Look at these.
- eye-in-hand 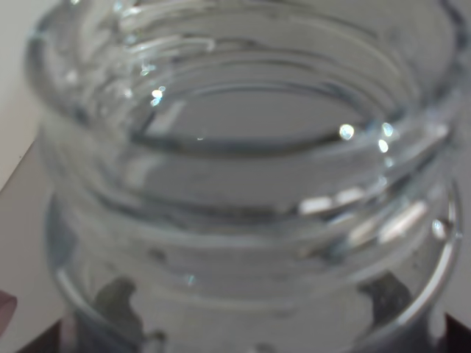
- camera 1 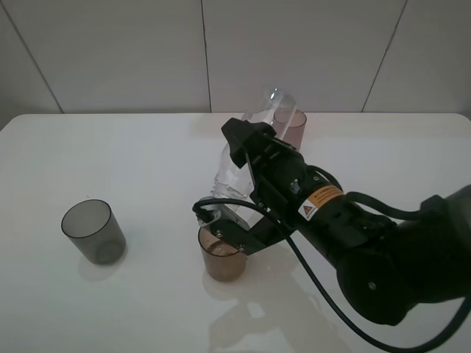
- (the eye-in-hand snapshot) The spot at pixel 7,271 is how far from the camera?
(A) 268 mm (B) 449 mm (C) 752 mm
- (B)
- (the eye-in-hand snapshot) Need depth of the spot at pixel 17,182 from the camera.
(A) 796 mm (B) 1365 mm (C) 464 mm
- (C)
